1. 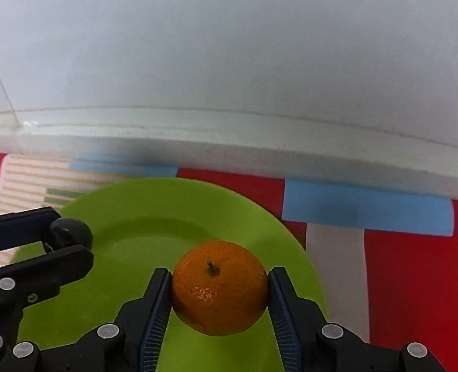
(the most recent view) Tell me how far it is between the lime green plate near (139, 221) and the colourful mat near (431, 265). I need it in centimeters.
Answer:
about 22.8 cm
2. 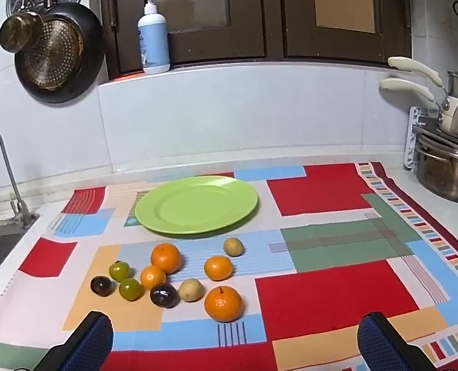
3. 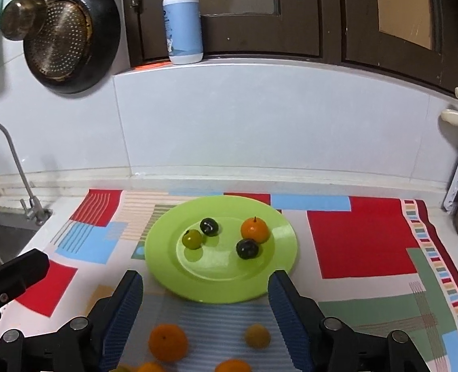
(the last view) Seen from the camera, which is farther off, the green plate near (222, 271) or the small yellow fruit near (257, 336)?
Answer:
the green plate
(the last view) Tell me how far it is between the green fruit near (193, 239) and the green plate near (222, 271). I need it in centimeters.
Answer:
about 6.3 cm
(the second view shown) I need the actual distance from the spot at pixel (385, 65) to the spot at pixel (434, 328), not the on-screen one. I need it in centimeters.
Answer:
about 65.3 cm
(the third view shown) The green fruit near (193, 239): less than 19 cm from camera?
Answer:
no
